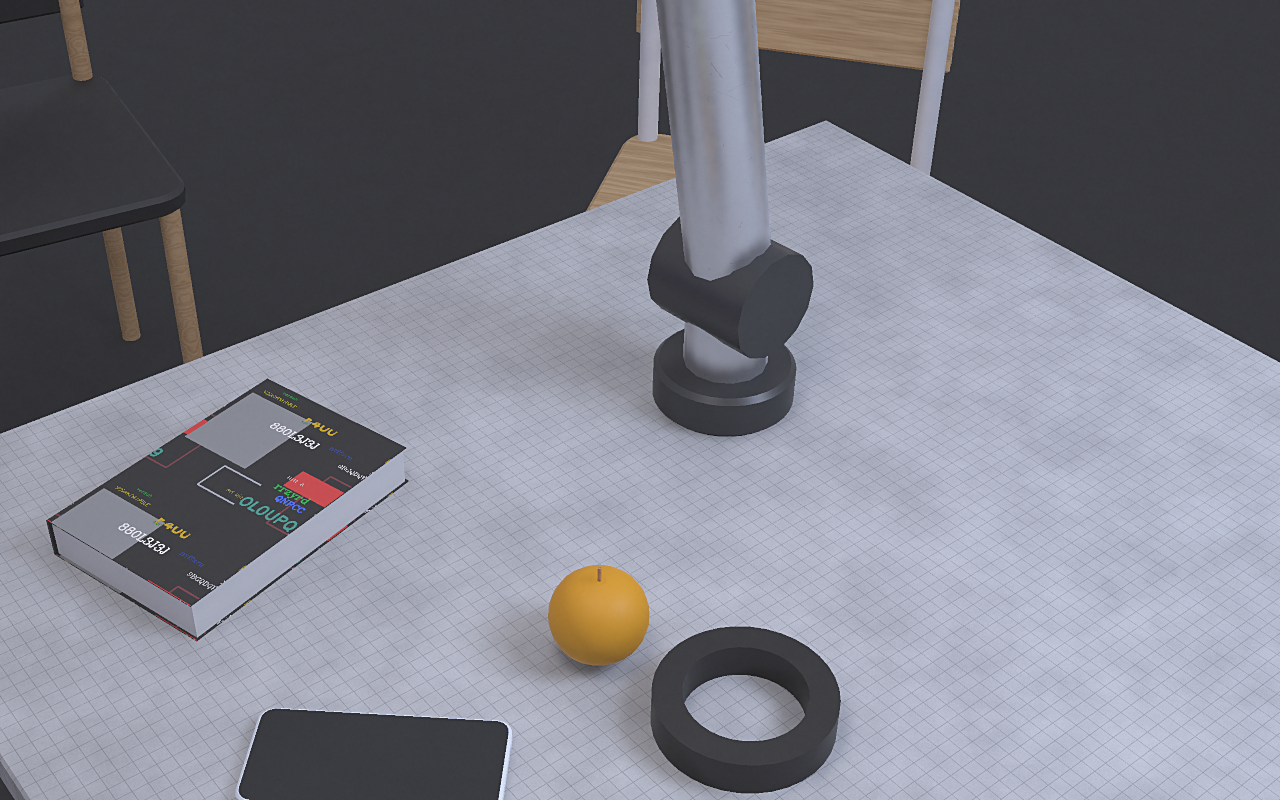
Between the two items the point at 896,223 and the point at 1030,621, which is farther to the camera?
the point at 896,223

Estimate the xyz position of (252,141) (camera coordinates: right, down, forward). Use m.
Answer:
(-0.756, -0.504, 3.272)

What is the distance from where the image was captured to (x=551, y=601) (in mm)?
1032

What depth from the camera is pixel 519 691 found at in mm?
1026

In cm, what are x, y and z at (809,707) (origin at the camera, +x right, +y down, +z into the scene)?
(10.0, 18.1, 98.9)

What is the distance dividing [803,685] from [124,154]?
1.571 meters

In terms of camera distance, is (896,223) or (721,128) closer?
(721,128)

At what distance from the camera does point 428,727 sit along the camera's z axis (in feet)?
3.246

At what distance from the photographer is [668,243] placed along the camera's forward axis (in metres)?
1.201

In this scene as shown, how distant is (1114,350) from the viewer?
133.9cm

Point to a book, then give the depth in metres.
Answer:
(228,506), 1.111 metres

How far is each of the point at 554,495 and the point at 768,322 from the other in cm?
19.5

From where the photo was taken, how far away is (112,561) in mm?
1073

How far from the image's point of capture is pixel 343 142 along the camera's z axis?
327.8 cm

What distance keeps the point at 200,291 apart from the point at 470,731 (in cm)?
199.7

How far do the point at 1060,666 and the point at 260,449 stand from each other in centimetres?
55.4

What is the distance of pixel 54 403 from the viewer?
257.8 cm

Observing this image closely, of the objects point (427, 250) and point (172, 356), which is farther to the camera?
point (427, 250)
